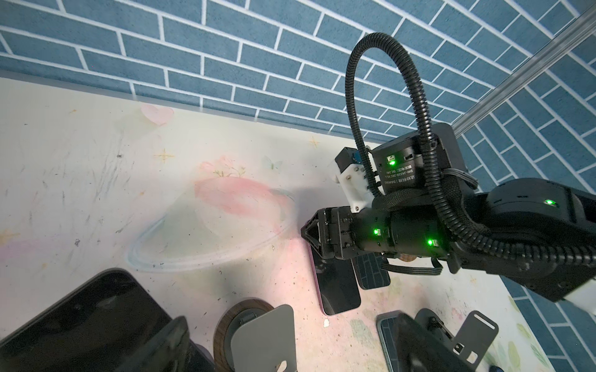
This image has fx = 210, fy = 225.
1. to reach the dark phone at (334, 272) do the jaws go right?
yes
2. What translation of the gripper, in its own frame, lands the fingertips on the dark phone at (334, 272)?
8.1 cm to the right / 17.7 cm down / 21.5 cm forward
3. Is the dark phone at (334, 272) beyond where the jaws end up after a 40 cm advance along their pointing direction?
no
